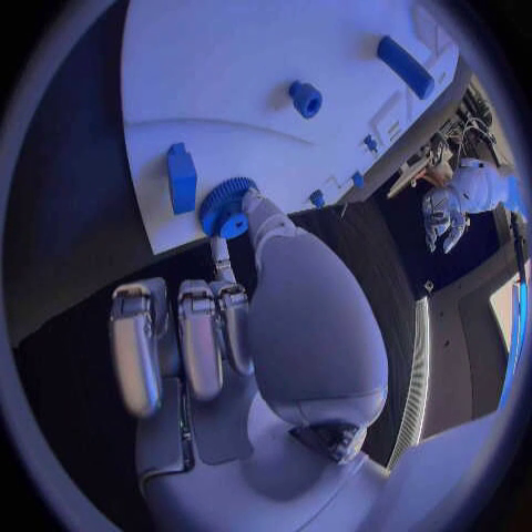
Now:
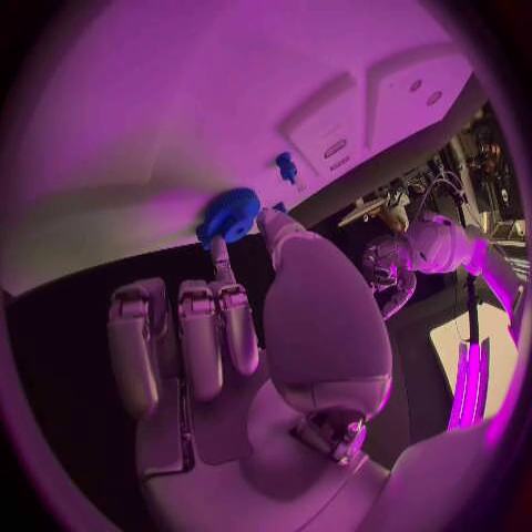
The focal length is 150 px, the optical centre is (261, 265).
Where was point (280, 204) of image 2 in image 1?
[357, 172]
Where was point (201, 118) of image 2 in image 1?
[347, 120]
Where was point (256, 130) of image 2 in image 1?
[362, 124]
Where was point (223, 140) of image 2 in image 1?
[349, 131]
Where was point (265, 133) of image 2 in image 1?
[364, 126]
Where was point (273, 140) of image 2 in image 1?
[366, 129]
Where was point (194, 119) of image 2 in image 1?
[345, 120]
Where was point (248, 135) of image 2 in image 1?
[358, 128]
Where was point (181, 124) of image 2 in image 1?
[341, 122]
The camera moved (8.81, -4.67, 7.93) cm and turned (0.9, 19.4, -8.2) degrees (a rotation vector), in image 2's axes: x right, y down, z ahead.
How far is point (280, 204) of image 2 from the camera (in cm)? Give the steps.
Match in image 1: (357, 172)
Lens distortion: too large to triangulate
Depth ≈ 20.8 cm
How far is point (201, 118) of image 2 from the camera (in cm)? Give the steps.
Match in image 1: (347, 120)
Lens distortion: too large to triangulate
Depth ≈ 5.4 cm
